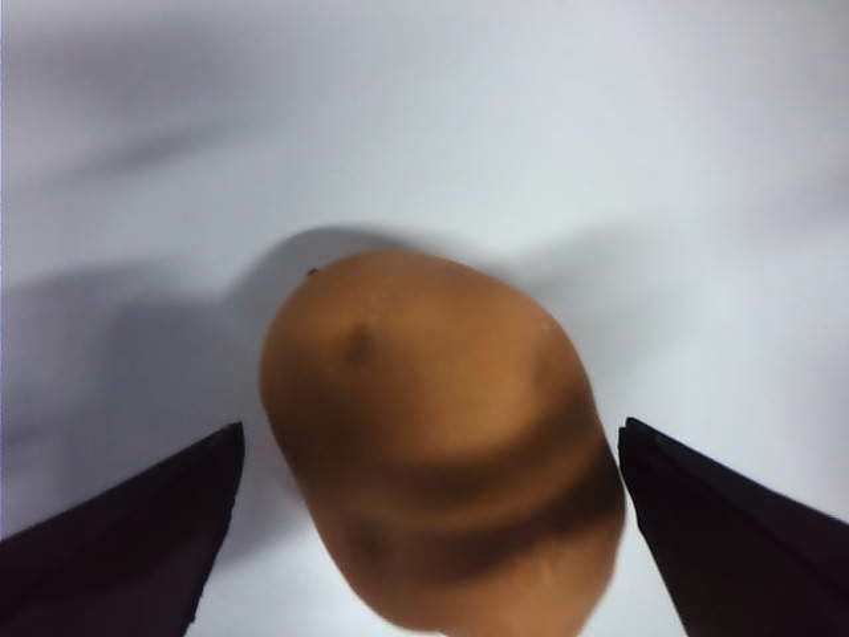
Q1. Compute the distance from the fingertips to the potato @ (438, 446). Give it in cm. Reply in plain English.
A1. It measures 2.0 centimetres.

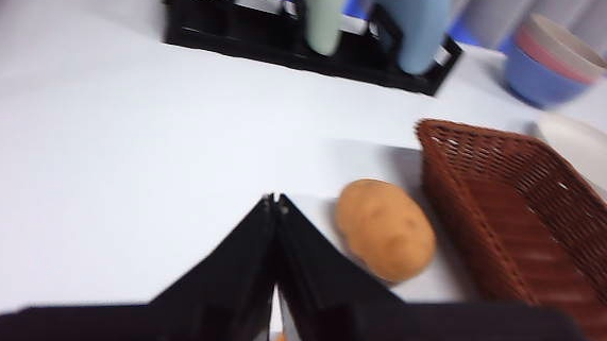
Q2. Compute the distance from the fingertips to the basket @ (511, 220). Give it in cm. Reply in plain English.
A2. It measures 44.7 centimetres.

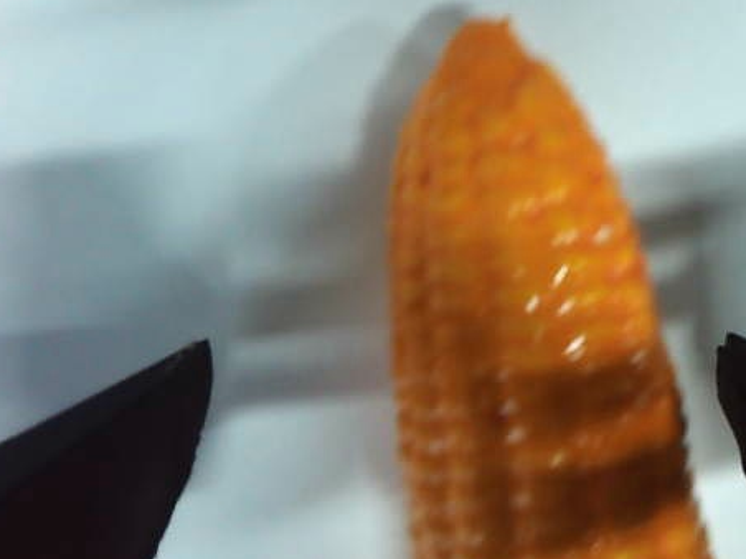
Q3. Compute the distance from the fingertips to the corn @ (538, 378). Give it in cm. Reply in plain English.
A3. It measures 2.7 centimetres.

